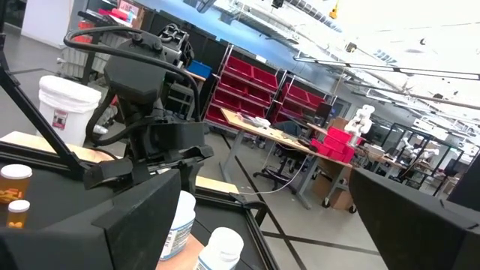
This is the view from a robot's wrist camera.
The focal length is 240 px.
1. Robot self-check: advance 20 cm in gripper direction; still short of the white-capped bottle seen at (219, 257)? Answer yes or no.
No
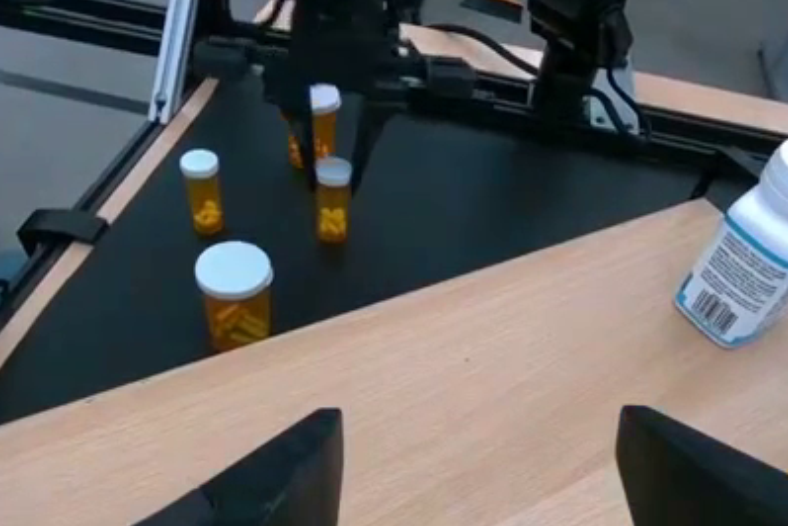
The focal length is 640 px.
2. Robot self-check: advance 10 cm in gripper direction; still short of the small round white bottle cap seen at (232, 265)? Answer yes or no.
Yes
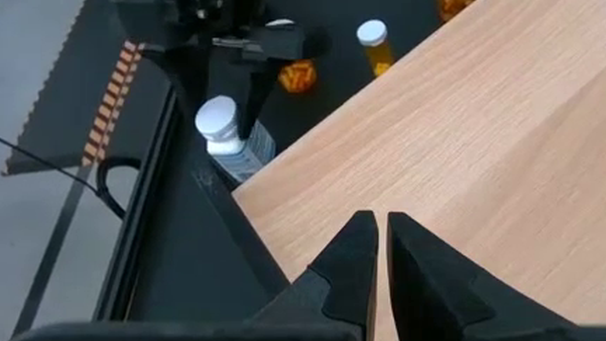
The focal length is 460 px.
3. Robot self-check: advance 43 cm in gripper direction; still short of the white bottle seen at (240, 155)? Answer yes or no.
No
